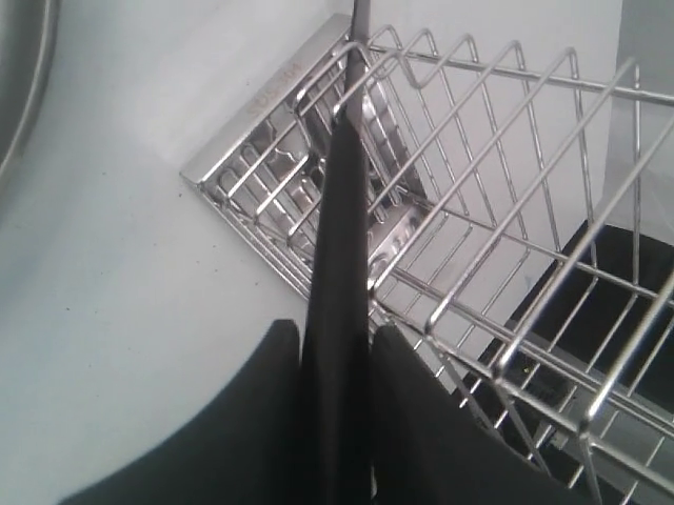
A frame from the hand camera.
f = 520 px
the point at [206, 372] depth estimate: 264 mm
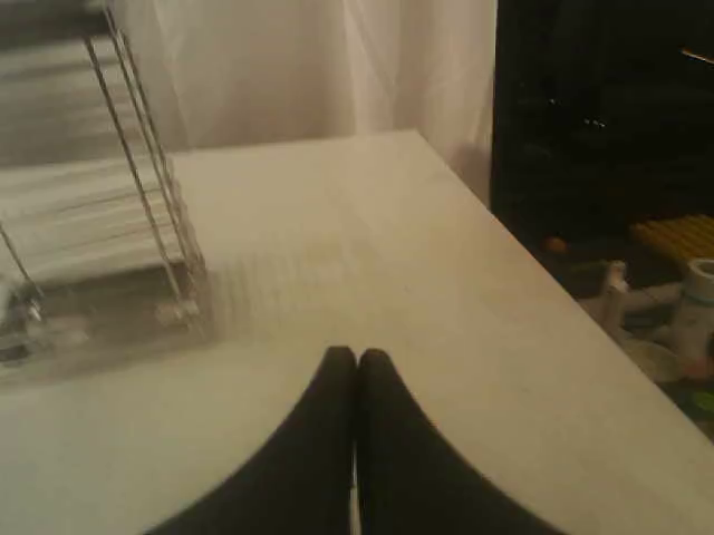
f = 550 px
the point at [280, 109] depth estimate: 758 mm
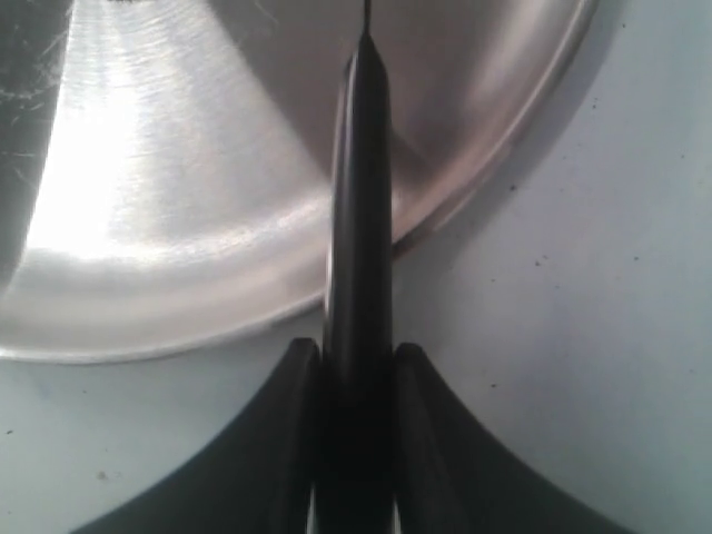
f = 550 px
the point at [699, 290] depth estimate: 140 mm
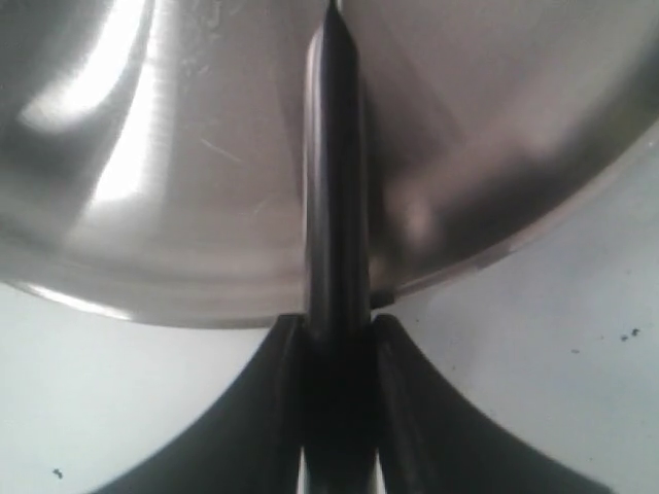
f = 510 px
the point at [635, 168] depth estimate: 124 mm
